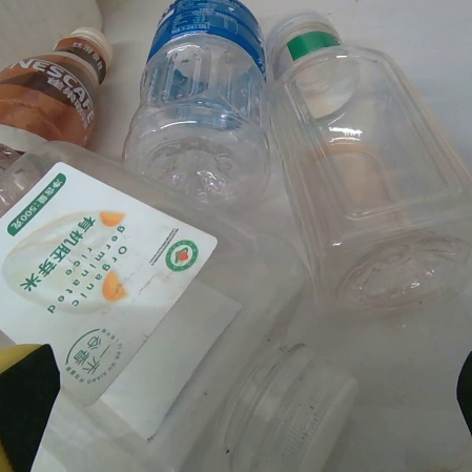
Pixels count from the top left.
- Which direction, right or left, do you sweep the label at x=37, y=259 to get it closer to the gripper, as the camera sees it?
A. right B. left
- A
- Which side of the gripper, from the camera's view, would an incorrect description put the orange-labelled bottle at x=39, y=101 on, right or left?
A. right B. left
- A
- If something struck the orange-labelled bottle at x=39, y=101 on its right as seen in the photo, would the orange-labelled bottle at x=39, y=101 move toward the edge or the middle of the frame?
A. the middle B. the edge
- B
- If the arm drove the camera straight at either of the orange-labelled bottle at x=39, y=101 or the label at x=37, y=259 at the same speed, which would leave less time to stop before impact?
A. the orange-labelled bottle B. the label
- B
